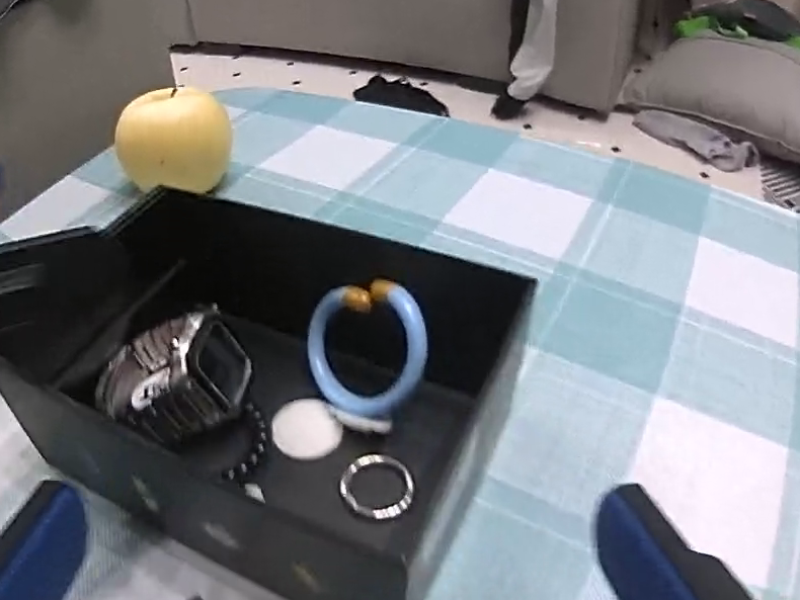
Query: If the picture stays fixed, which way must the frame move to put the box located at (182,252) in the centre, right or left?
Result: Left.
Query: If an object sitting exactly at the photo's centre swapped places with the box located at (182,252), which way would the box located at (182,252) move, left or right?
Result: Right.
